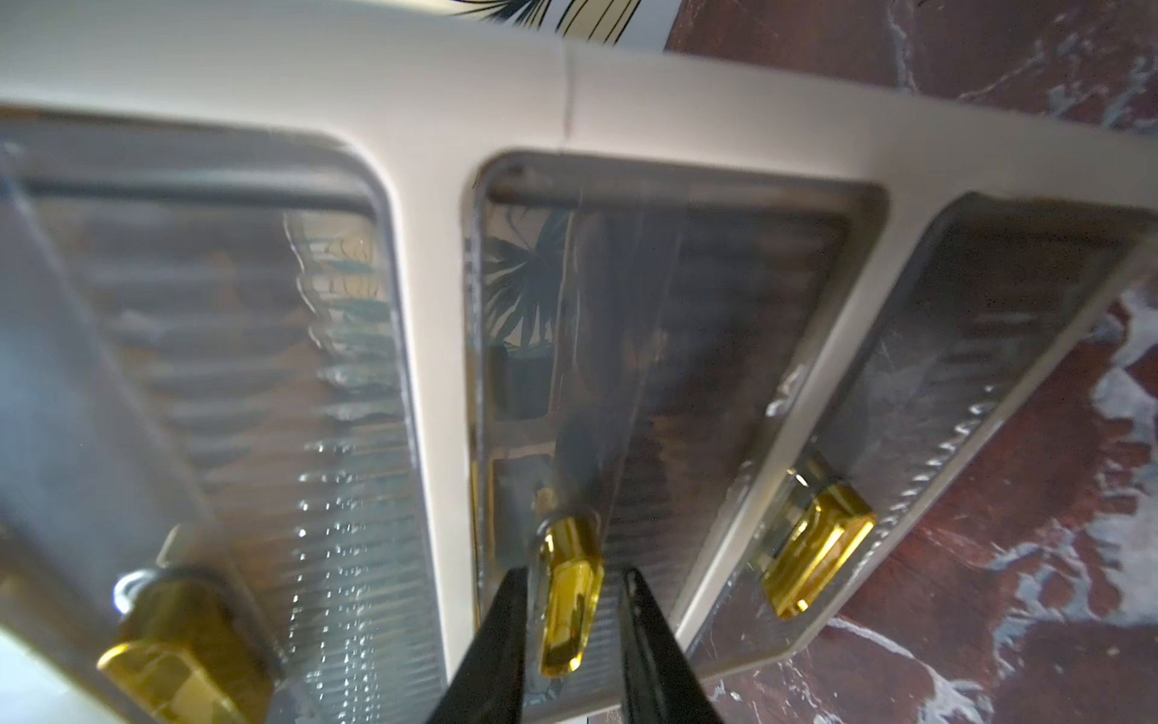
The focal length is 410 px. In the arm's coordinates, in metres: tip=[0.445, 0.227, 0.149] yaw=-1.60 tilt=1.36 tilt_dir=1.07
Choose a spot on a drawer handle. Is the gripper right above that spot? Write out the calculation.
Drawer handle: pixel (566, 601)
Going straight down, the gripper lands at: (570, 587)
Error right in the image ≈ 0.007 m
Error up in the image ≈ 0.001 m
Image right, in the arm's axes = (cos(yaw), sin(yaw)) = (cos(-1.60), sin(-1.60)) = (-0.029, -1.000)
Image up, in the arm's axes = (-sin(yaw), cos(yaw)) = (1.000, -0.029)
Move = error right × image right + error up × image up = 0.007 × (-0.029, -1.000) + 0.001 × (1.000, -0.029) = (0.001, -0.007) m
Target = tip + move = (0.445, 0.227) + (0.001, -0.007) = (0.446, 0.220) m
Distance to move = √(0.001² + (-0.007)²) = 0.007 m
Lined up (within 0.02 m)? 0.007 < 0.02, so yes
